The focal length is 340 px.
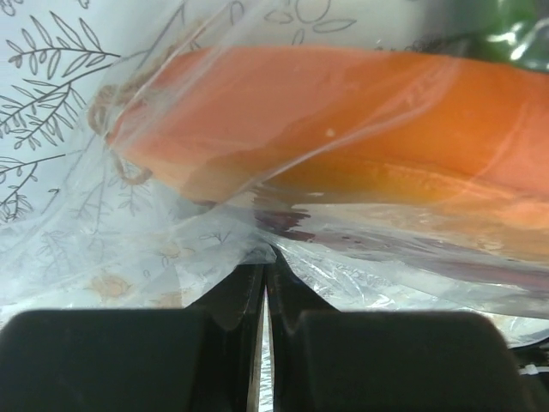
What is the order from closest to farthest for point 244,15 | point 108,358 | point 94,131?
point 108,358, point 244,15, point 94,131

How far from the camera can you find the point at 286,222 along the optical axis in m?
0.120

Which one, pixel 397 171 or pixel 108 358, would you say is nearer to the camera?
pixel 108 358

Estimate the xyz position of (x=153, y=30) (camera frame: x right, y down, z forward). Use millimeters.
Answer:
(-27, -43, 80)

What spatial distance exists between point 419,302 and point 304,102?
163 millimetres

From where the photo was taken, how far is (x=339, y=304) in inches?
7.58

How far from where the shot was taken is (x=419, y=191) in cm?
9.0

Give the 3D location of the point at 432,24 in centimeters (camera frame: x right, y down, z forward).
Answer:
(4.2, -4.7, 8.5)

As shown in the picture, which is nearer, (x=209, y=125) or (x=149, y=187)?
(x=209, y=125)

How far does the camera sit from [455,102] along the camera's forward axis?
0.086 meters

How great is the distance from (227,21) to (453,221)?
84 mm

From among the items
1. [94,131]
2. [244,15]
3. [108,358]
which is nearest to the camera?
[108,358]

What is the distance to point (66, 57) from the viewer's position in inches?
3.26

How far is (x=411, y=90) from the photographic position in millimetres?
86

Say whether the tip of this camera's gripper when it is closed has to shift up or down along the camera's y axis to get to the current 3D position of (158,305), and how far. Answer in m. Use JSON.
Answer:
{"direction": "down", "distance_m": 0.033}

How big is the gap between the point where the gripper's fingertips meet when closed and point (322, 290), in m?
0.051

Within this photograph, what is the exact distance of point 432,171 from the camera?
8.7 centimetres

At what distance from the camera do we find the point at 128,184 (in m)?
0.116

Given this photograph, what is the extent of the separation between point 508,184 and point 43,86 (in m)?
0.126

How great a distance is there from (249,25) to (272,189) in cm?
4.4

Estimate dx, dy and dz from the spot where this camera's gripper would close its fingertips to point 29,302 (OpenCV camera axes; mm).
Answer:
(-121, 30, 21)

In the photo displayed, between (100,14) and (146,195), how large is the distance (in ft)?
0.195

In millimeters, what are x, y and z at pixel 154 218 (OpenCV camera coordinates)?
(-44, 4, 130)

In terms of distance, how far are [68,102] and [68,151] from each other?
0.018m

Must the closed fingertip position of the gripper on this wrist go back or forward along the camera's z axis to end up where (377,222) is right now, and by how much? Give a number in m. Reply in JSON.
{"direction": "back", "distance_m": 0.040}

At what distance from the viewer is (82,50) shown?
82mm
